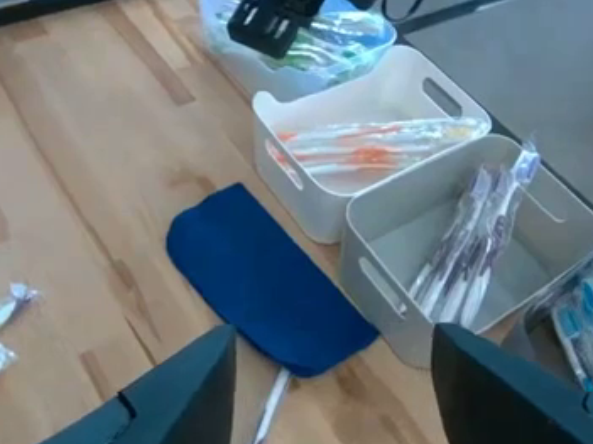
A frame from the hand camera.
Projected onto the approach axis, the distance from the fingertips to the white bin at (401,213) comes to 39 centimetres.
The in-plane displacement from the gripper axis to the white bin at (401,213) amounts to 9 centimetres right and 8 centimetres down.
